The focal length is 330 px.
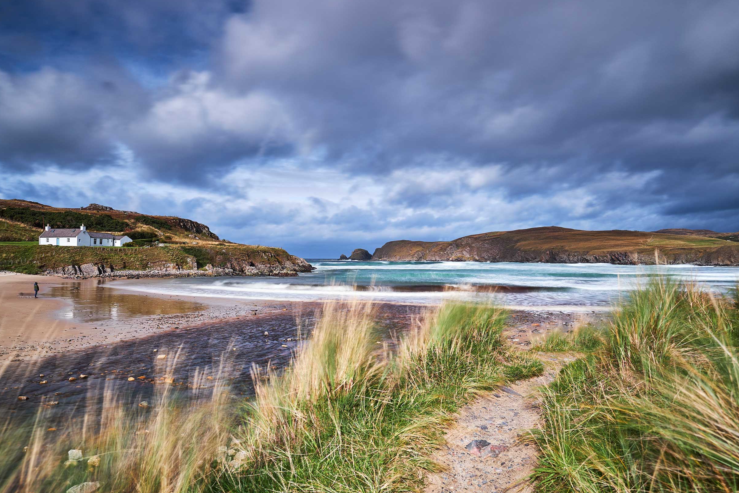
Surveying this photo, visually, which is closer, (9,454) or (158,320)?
(9,454)

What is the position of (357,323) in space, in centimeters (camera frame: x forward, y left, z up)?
(536, 20, -128)

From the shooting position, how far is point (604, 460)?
2.52m

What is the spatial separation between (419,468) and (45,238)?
79.8 m

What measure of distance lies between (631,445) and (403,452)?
1.87 metres

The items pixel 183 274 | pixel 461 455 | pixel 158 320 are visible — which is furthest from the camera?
pixel 183 274

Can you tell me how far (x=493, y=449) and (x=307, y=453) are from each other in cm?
191

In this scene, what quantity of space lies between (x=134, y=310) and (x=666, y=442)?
60.1 feet

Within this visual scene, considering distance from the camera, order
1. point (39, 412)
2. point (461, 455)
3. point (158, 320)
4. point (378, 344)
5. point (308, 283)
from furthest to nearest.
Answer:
1. point (308, 283)
2. point (158, 320)
3. point (378, 344)
4. point (39, 412)
5. point (461, 455)

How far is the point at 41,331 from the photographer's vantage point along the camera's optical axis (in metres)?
10.1

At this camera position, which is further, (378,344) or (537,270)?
(537,270)

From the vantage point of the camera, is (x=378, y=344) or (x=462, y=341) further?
(x=378, y=344)

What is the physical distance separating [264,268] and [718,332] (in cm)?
4884

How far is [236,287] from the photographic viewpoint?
28.9m

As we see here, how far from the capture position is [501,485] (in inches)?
113

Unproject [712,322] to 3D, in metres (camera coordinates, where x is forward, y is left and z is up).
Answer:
(4.50, -4.61, -1.03)

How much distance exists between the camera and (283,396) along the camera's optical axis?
140 inches

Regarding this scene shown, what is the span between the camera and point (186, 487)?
2.30m

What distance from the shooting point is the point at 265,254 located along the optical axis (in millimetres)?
51870

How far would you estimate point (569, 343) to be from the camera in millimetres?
7715

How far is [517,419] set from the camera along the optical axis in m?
4.02

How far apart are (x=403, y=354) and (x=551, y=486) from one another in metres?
2.71

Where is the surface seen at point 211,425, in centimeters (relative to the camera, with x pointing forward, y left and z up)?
(371, 183, -207)
